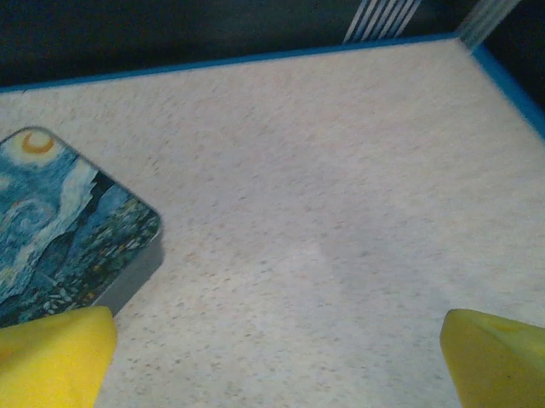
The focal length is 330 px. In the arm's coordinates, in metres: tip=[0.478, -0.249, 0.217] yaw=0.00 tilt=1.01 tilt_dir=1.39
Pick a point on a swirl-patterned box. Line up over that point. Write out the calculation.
Swirl-patterned box: pixel (80, 238)
Going straight down, the gripper lands at: (212, 365)
Error right in the image: about -0.098 m
Error up in the image: about 0.068 m
Image right, in the arm's axes = (cos(yaw), sin(yaw)) = (cos(0.00), sin(0.00)) = (1.000, 0.000)
Image up, in the arm's axes = (-sin(yaw), cos(yaw)) = (0.000, 1.000)
Move = error right * image right + error up * image up = -0.098 * (1.000, 0.000) + 0.068 * (0.000, 1.000) = (-0.098, 0.068) m
Goal = tip + move = (0.478, -0.249) + (-0.098, 0.068) = (0.380, -0.181) m
Length of the move = sqrt((-0.098)^2 + 0.068^2) = 0.119 m
Lined up before the move (within 0.02 m)? 0.119 >= 0.02, so no
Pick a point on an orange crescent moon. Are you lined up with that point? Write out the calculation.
Orange crescent moon: pixel (29, 148)
Going straight down, the gripper lands at: (212, 365)
Error right in the image: about -0.148 m
Error up in the image: about 0.130 m
Image right, in the arm's axes = (cos(yaw), sin(yaw)) = (cos(0.00), sin(0.00)) = (1.000, 0.000)
Image up, in the arm's axes = (-sin(yaw), cos(yaw)) = (0.000, 1.000)
Move = error right * image right + error up * image up = -0.148 * (1.000, 0.000) + 0.130 * (0.000, 1.000) = (-0.148, 0.130) m
Goal = tip + move = (0.478, -0.249) + (-0.148, 0.130) = (0.330, -0.119) m
Length of the move = sqrt((-0.148)^2 + 0.130^2) = 0.197 m
Lined up (within 0.02 m)? 0.197 >= 0.02, so no
